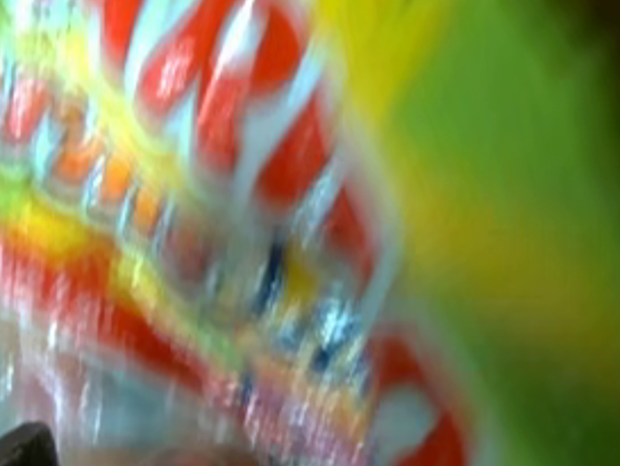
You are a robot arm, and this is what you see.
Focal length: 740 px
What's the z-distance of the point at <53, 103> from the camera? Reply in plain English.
The range from the camera to the point at <53, 103> is 9.8 centimetres.
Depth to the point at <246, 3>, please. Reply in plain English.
The point at <246, 3> lies at roughly 8.2 centimetres from the camera.
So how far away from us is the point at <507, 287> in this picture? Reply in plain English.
Seen from the camera, the point at <507, 287> lies at a depth of 8.5 centimetres.
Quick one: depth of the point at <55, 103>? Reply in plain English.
The point at <55, 103> lies at roughly 9.7 centimetres from the camera.
